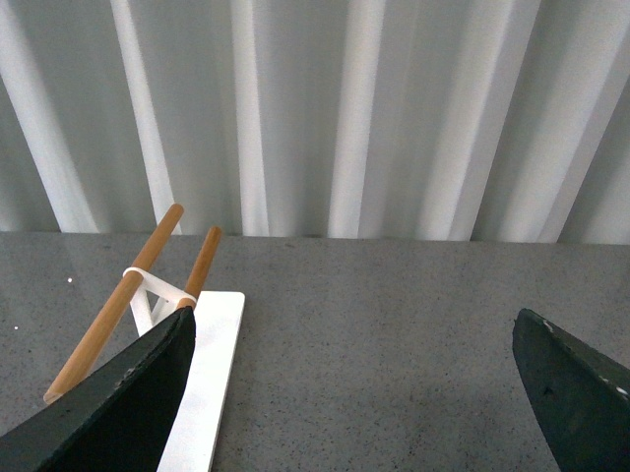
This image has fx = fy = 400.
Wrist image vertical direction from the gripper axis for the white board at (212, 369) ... down
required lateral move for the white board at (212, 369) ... left
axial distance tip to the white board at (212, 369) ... 21 cm
